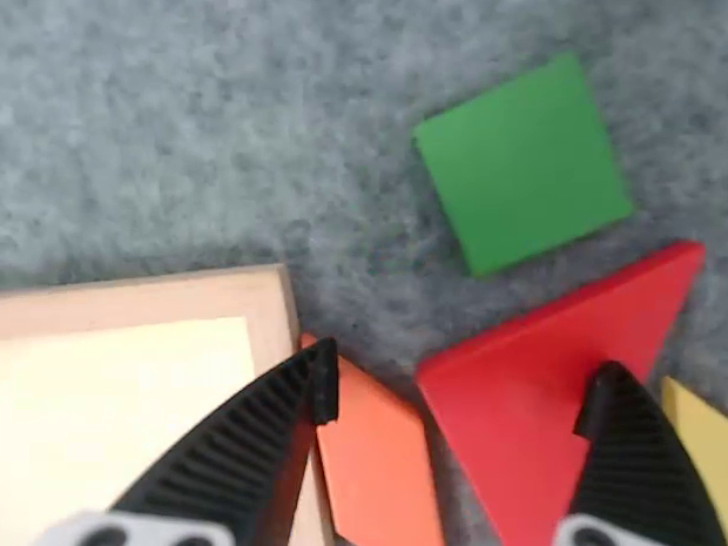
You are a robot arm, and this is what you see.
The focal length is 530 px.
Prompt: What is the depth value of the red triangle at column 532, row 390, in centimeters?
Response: Roughly 12 centimeters.

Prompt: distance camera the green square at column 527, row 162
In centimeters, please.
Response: 10 centimeters.

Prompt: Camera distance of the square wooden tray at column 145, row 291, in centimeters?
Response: About 12 centimeters from the camera.

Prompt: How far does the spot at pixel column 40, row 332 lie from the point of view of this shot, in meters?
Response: Around 0.13 meters.

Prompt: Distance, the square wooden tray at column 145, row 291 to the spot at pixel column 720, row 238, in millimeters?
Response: It's about 126 millimeters.

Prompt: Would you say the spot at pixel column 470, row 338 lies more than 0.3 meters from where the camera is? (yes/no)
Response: no

